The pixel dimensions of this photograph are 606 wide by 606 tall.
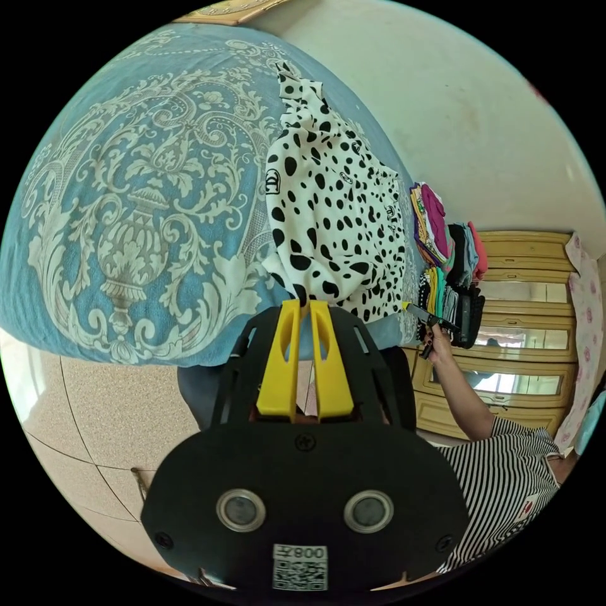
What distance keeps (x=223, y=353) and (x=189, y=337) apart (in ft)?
0.182

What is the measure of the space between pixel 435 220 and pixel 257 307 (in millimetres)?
1313

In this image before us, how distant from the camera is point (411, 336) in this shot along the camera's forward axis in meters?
0.901

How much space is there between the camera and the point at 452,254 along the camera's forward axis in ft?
3.911

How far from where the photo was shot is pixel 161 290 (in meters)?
0.169

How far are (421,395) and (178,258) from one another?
8.142 ft

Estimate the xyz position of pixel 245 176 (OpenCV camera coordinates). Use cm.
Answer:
(-9.8, -21.6, 23.5)

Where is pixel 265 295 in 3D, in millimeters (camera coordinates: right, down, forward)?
(-61, -20, 269)

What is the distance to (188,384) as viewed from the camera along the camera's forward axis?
317mm

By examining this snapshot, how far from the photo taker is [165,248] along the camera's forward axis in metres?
0.169

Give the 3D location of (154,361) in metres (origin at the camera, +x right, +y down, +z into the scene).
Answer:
(-0.195, 0.069, 0.175)

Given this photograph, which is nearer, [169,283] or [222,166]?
[169,283]

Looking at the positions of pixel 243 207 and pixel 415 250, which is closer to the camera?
pixel 243 207

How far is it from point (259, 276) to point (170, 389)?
0.884 metres

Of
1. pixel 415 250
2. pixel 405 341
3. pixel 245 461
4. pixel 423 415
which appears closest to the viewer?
pixel 245 461

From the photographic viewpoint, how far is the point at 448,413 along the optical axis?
1.445m

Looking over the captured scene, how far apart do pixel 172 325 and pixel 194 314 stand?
0.104 feet

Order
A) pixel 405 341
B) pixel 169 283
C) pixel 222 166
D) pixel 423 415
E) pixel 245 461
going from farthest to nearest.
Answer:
pixel 423 415
pixel 405 341
pixel 222 166
pixel 169 283
pixel 245 461

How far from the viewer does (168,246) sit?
0.567ft

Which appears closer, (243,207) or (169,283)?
(169,283)

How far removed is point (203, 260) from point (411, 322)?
3.180ft

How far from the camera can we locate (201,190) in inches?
7.56

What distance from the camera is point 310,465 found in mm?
41
